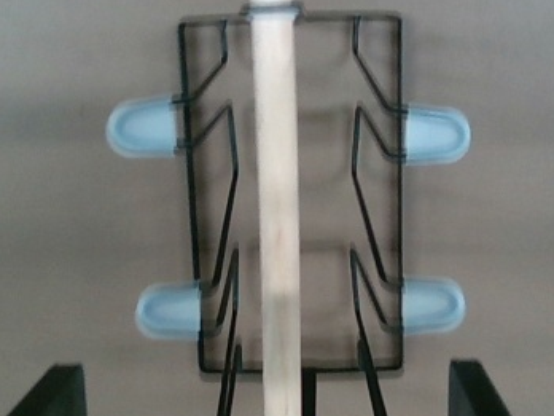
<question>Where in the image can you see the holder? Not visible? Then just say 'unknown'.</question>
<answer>(x=436, y=136)</answer>
